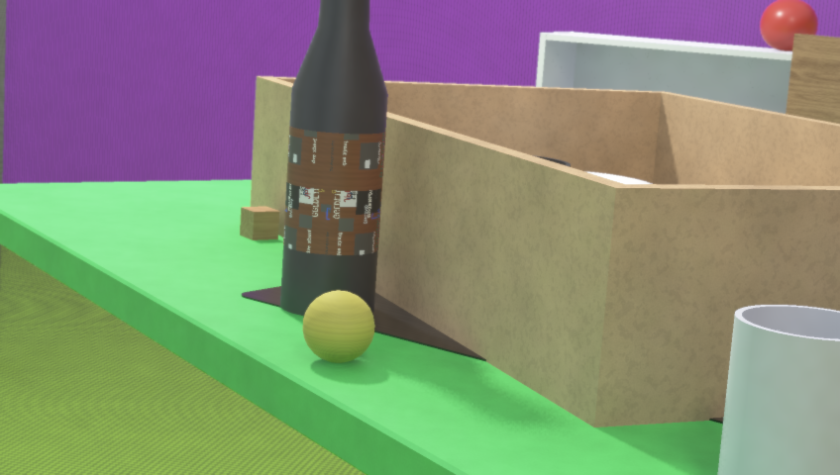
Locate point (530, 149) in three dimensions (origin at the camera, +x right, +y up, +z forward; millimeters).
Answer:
(100, 79, 1371)

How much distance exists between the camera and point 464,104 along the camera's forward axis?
1.337m

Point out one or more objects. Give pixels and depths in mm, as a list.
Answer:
- mug [783,393]: 633 mm
- block [259,223]: 1188 mm

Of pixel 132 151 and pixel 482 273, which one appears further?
pixel 132 151

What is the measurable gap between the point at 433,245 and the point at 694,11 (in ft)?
8.837

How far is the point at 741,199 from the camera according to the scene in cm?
76.0

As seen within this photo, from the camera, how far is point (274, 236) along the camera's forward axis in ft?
3.931

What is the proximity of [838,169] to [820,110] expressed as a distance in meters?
0.697

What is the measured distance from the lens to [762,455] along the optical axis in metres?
0.641

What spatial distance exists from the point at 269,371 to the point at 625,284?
8.16 inches

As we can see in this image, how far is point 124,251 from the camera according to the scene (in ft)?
3.635

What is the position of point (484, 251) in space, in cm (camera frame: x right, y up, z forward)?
(3.7, -0.8, 86.6)

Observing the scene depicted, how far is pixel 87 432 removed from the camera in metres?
2.704

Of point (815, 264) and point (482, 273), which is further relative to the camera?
point (482, 273)

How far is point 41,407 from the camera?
9.303 feet

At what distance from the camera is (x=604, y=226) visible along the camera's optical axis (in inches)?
29.16

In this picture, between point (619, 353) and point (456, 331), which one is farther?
point (456, 331)

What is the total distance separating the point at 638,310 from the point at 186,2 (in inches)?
134.88
